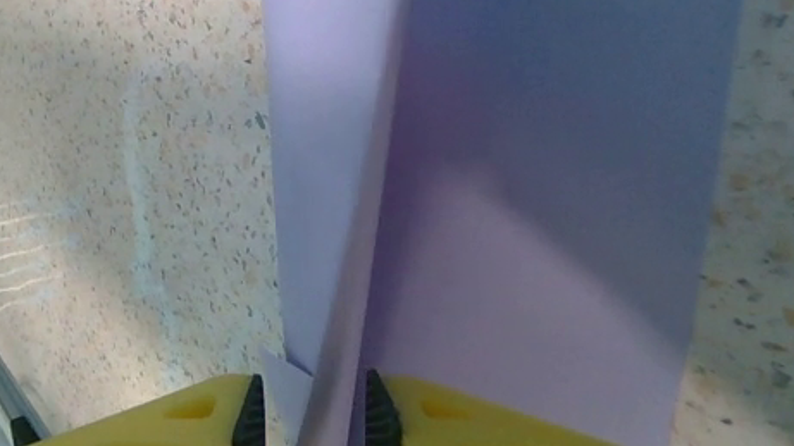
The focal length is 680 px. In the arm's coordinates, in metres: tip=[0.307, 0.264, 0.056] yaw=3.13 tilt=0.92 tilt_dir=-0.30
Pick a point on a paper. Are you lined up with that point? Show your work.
Paper: at (546, 157)
Going straight down, the gripper lands at: (519, 309)
Offset right in the image ~ 0.004 m
Offset up in the image ~ 0.029 m
Image right, in the arm's axes = (cos(yaw), sin(yaw)) = (cos(3.13), sin(3.13)) = (-1.000, 0.012)
Image up, in the arm's axes = (-sin(yaw), cos(yaw)) = (-0.012, -1.000)
Move = offset right * image right + offset up * image up = 0.004 * (-1.000, 0.012) + 0.029 * (-0.012, -1.000) = (-0.004, -0.029) m
Target = tip + move = (0.307, 0.264) + (-0.004, -0.029) = (0.303, 0.235) m
Length of the move = sqrt((-0.004)**2 + (-0.029)**2) = 0.029 m
Lined up (within 0.02 m)? 0.029 >= 0.02, so no
